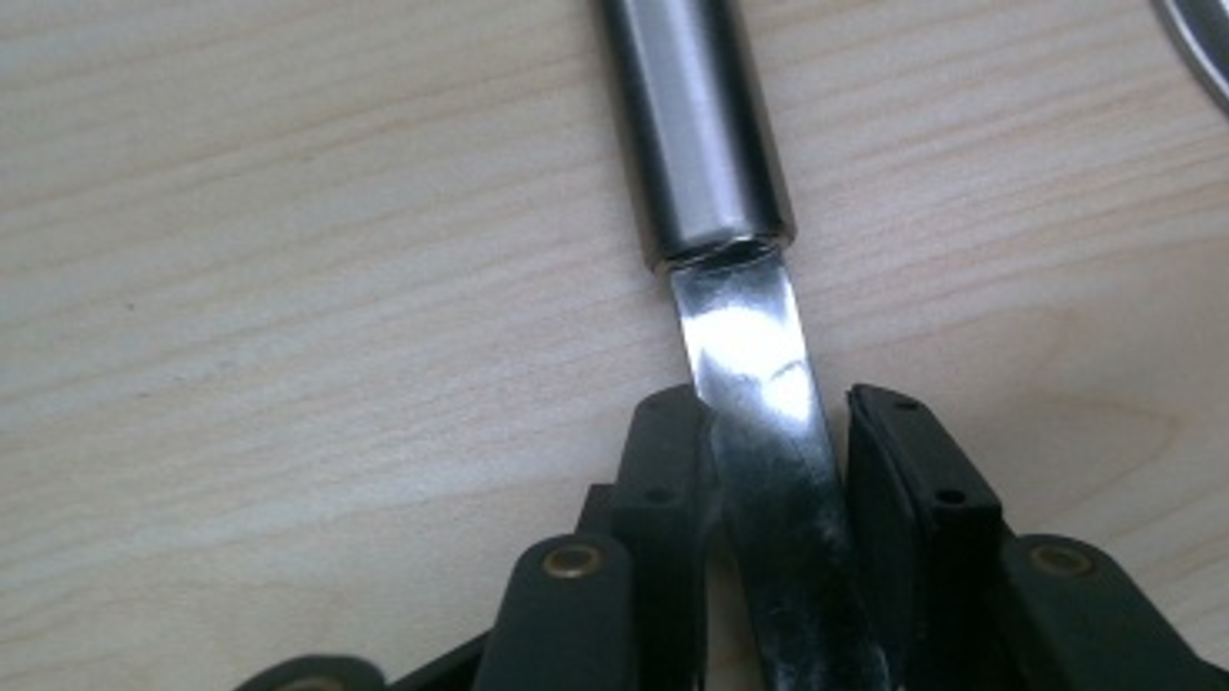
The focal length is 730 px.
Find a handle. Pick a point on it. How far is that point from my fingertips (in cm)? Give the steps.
Where the fingertips would meet: pixel (770, 449), depth ≈ 11.4 cm
Handle: pixel (696, 135), depth ≈ 10.5 cm
Ahead = object depth - fingertip depth = 10.5 - 11.4 = -0.9 cm
Right of the fingertips ≈ -1.1 cm
Down from the fingertips ≈ -4.6 cm
Total distance = √(ahead² + right² + down²) = √((-0.9)² + (-1.1)² + (-4.6)²) = 4.8 cm
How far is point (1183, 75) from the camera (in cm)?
12.2
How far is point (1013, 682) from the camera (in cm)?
6.7
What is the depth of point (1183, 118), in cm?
12.1
